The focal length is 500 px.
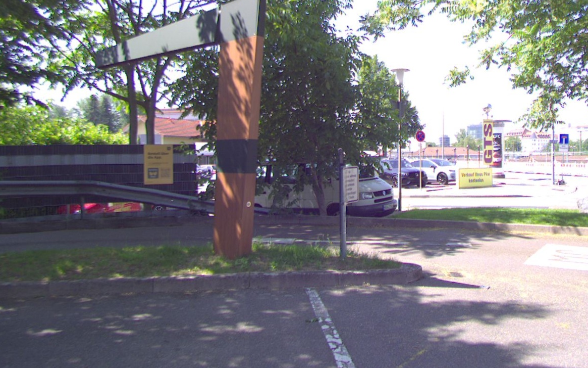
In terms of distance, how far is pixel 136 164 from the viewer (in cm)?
1145

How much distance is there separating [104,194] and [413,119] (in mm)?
69799

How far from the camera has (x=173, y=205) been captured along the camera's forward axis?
36.7ft

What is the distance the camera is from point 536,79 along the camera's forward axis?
1356 cm

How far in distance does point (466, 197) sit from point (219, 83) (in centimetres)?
1870

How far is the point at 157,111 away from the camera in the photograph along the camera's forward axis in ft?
51.6

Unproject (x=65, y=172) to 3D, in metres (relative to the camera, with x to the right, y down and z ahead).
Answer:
(-4.69, -0.25, 11.16)

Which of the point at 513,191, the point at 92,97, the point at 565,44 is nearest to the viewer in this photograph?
the point at 565,44

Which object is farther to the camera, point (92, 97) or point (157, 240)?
point (92, 97)

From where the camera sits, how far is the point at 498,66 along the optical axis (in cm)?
1394

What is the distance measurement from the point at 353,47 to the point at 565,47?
503cm

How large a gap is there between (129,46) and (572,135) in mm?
27381

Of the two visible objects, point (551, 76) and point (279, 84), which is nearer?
point (279, 84)

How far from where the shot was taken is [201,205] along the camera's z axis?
22849 millimetres

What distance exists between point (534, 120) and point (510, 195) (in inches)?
441

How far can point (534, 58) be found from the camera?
11.7 m

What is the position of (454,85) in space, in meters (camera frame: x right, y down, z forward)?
(4.85, -2.87, 14.55)

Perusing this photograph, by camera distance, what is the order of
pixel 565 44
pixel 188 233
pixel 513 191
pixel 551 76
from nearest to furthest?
pixel 188 233, pixel 565 44, pixel 551 76, pixel 513 191

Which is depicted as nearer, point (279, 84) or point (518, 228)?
point (518, 228)

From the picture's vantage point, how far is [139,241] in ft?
28.9

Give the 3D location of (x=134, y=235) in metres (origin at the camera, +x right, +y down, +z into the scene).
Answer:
(-2.83, 0.87, 9.56)

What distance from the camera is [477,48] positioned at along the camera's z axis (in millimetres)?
13506

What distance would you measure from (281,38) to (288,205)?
581 centimetres
